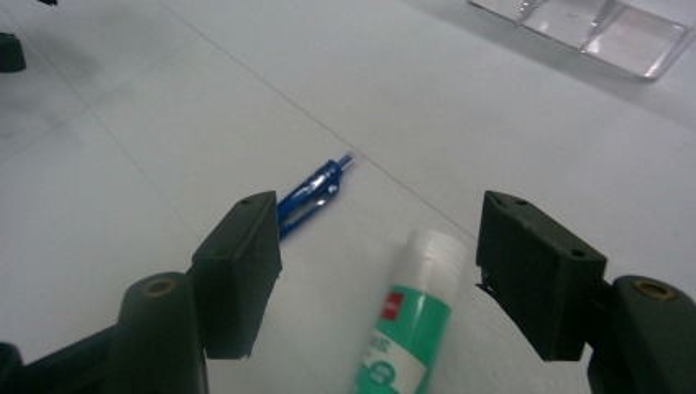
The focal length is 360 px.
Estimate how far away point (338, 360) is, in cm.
14.6
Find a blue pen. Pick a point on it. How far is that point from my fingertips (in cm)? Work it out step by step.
Where the fingertips would meet: pixel (375, 217), depth ≈ 11.2 cm
Blue pen: pixel (315, 192), depth ≈ 17.8 cm
Forward = object depth - fingertip depth = 17.8 - 11.2 = 6.6 cm
Right of the fingertips ≈ -2.4 cm
Down from the fingertips ≈ -0.8 cm
Distance = √(forward² + right² + down²) = √(6.6² + (-2.4)² + (-0.8)²) = 7.1 cm
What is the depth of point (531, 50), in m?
0.219
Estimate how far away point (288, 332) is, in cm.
15.4
